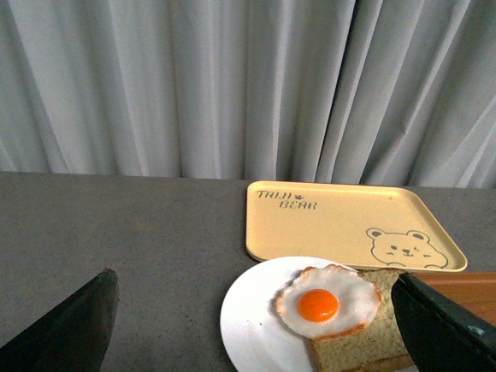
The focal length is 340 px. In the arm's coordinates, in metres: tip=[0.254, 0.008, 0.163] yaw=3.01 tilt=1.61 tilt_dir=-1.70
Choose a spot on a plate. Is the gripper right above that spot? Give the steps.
Plate: pixel (260, 341)
Going straight down, the gripper lands: below the picture
Gap right in the picture ≈ 0.038 m
Gap up in the picture ≈ 0.175 m
Picture right, in the arm's axes = (cos(yaw), sin(yaw)) = (cos(3.01), sin(3.01)) = (-0.991, 0.131)
Picture up, in the arm's axes = (-sin(yaw), cos(yaw)) = (-0.131, -0.991)
Move = gap right * picture right + gap up * picture up = 0.038 * (-0.991, 0.131) + 0.175 * (-0.131, -0.991) = (-0.061, -0.168) m
Goal = tip + move = (0.254, 0.008) + (-0.061, -0.168) = (0.193, -0.160) m
Length of the move = sqrt((-0.061)^2 + (-0.168)^2) = 0.179 m
Lined up (within 0.02 m)? 0.179 >= 0.02, so no
